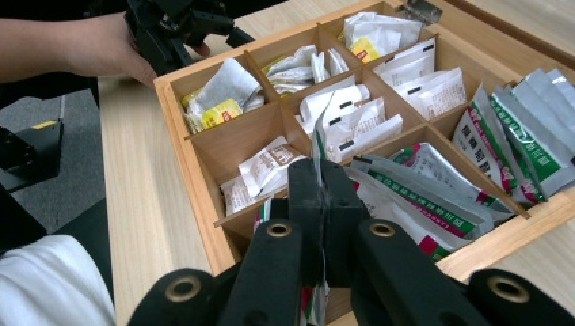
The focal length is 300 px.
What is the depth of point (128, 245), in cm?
23.8
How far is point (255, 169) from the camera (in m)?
0.218
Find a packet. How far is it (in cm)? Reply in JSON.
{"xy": [457, 213], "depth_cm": 14.8}
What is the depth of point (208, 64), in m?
0.244
